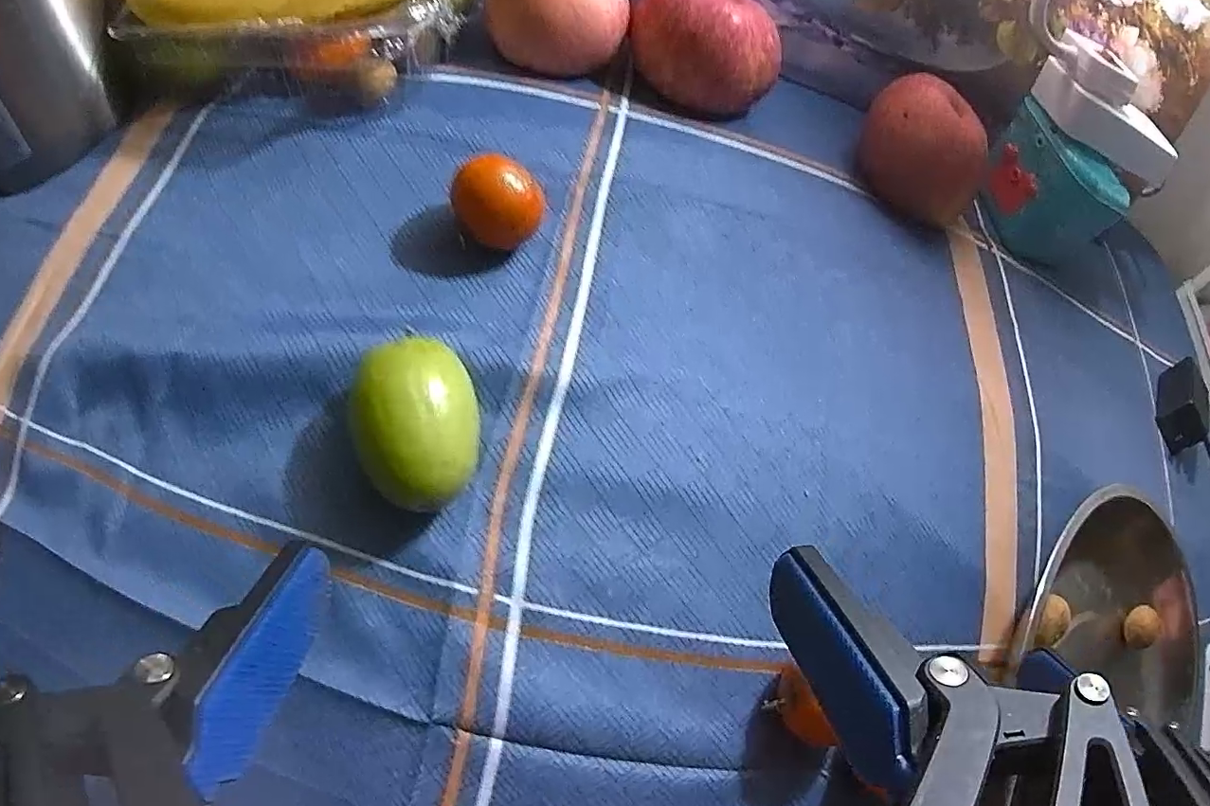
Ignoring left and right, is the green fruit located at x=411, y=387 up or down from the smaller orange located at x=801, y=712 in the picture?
Up
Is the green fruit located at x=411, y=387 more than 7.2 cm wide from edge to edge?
No
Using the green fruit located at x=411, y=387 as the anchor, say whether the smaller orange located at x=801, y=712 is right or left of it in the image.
Right
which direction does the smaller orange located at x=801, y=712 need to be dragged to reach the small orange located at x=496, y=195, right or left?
Left
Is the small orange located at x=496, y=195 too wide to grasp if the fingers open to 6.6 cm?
No
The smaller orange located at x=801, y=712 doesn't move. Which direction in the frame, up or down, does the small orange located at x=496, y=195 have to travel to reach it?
Down
